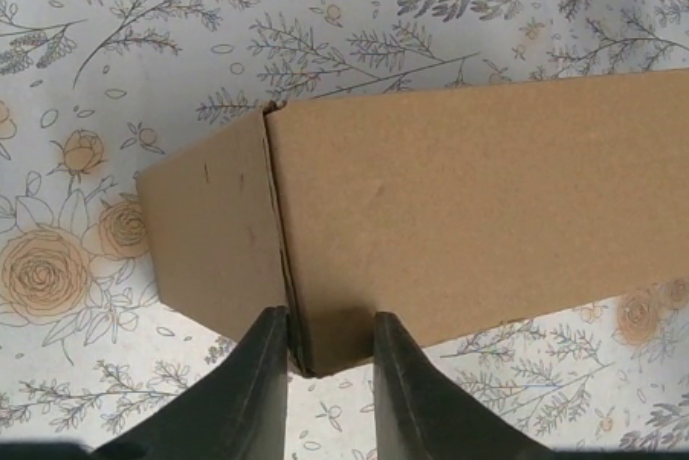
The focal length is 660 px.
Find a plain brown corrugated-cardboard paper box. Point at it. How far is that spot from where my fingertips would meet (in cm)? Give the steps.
Where the fingertips would meet: pixel (334, 323), depth ≈ 14.9 cm
Plain brown corrugated-cardboard paper box: pixel (468, 210), depth ≈ 15.6 cm
Ahead = object depth - fingertip depth = 15.6 - 14.9 = 0.7 cm
Right of the fingertips ≈ 3.2 cm
Down from the fingertips ≈ -2.6 cm
Total distance = sqrt(ahead^2 + right^2 + down^2) = sqrt(0.7^2 + 3.2^2 + (-2.6)^2) = 4.2 cm
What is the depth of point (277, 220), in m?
0.14
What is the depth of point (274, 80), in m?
0.33
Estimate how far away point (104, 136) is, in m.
0.30
